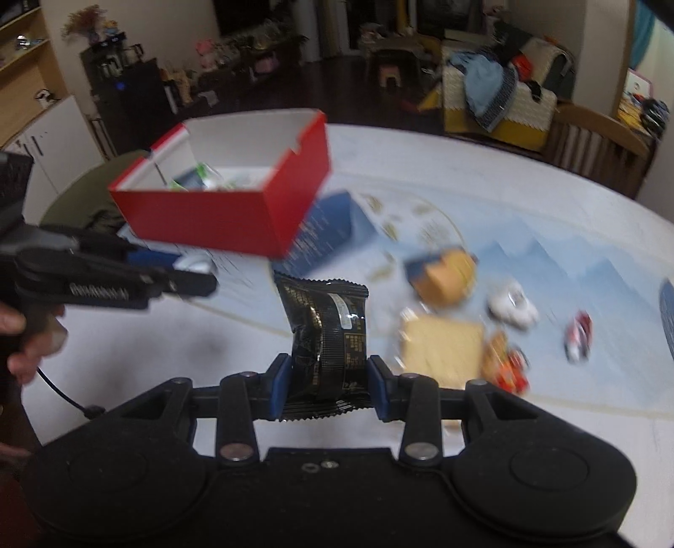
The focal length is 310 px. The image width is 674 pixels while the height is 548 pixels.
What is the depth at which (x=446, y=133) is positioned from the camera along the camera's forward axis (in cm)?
175.0

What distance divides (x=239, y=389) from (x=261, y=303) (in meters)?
0.270

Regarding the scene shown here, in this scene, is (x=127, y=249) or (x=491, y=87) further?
(x=491, y=87)

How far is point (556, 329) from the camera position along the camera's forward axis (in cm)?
28.7

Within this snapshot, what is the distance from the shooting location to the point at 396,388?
101 mm

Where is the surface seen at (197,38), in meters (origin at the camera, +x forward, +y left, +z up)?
(2.173, 1.334, 2.485)

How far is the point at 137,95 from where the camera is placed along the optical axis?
159.4cm

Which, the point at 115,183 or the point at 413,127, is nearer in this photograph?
the point at 115,183

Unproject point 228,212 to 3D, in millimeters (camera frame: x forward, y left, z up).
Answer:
(338, 117, 86)

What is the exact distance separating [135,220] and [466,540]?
1.692 ft

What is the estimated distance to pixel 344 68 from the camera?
132.59 inches

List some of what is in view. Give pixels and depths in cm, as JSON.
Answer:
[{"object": "black snack packet", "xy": [327, 337], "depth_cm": 13.7}, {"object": "tube", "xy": [579, 335], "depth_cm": 25.4}, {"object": "red box", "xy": [219, 219], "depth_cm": 35.2}, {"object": "bread", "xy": [442, 350], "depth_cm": 27.0}]

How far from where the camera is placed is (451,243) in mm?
377

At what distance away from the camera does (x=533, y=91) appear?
1256mm

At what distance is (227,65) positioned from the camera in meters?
2.549

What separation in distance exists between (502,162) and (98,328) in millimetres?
719

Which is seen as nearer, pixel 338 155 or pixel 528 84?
pixel 338 155

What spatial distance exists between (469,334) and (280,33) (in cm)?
447.6
